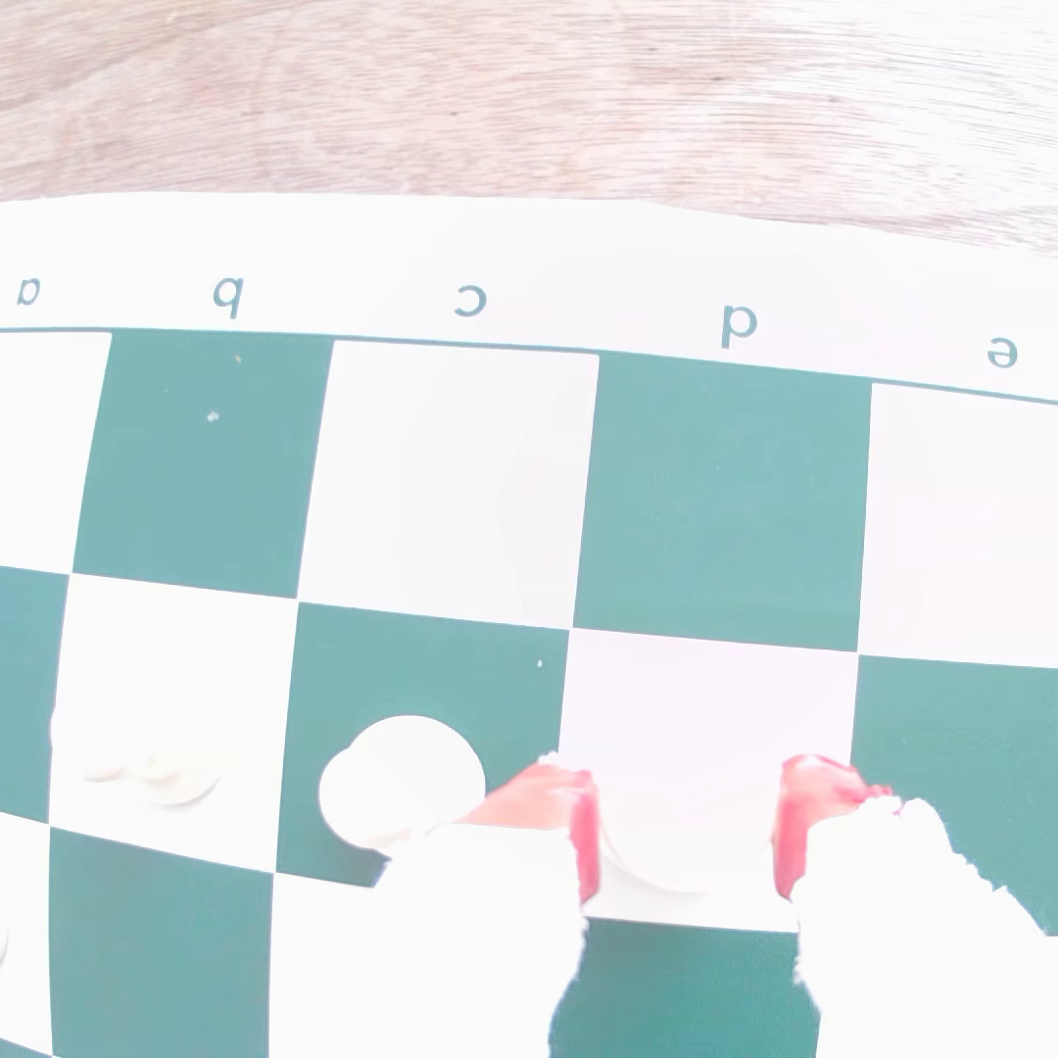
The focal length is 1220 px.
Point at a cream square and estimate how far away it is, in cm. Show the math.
Pixel: (443, 534)
Edges: (315, 465), (585, 492)
Apparent span = √((585 − 315)² + (492 − 465)²) = 271 px
Real span ≈ 3.8 cm
Depth = focal length × real span ÷ apparent span = 1220 × 3.8 ÷ 271 = 17.1 cm
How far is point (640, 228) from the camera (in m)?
0.165
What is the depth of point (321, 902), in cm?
15.1
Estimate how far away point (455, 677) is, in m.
0.156
